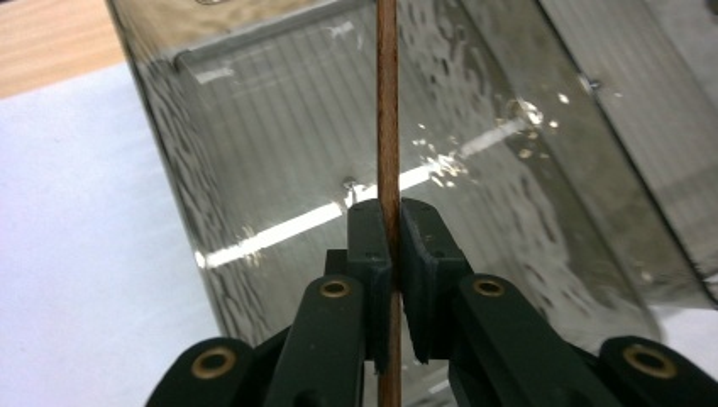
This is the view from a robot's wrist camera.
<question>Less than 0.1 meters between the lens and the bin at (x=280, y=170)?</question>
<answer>no</answer>
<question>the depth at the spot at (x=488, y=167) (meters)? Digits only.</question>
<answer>0.211</answer>
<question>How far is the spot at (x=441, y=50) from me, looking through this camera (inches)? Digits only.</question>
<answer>8.2</answer>
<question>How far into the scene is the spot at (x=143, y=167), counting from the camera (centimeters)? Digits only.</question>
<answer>22.7</answer>
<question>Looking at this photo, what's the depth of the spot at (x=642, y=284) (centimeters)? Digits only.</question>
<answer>17.6</answer>
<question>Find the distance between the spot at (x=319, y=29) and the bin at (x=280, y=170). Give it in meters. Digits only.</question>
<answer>0.105</answer>
